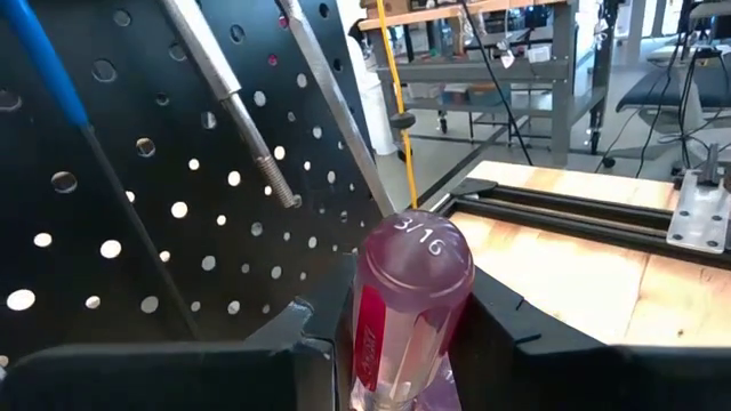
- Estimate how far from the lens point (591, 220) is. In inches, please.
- About 19.8 in.
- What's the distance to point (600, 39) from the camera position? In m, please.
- About 1.899 m.
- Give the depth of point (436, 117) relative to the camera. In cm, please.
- About 322.7 cm.
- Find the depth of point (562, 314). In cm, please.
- About 40.3 cm.
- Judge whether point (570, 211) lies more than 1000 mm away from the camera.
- No.
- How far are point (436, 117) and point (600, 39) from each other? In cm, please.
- About 146.2 cm.
